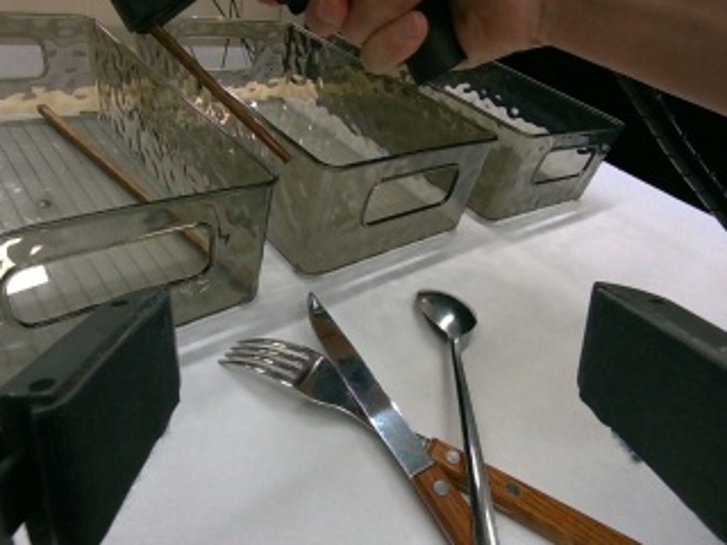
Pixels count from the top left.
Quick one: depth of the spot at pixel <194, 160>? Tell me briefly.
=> Close to 28.4 cm.
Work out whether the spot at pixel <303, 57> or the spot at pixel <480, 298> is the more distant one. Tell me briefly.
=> Farther: the spot at pixel <303, 57>
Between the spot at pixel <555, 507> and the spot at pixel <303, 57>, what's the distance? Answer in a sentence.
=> They're about 43.1 cm apart.
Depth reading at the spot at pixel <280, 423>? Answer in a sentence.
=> It's roughly 21.6 cm from the lens.
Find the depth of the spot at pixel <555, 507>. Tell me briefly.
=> 20.5 cm, roughly.
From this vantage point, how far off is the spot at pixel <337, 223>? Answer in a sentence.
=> That's 27.9 cm.
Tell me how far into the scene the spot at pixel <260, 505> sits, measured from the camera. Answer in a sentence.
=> The spot at pixel <260, 505> sits about 18.6 cm away.
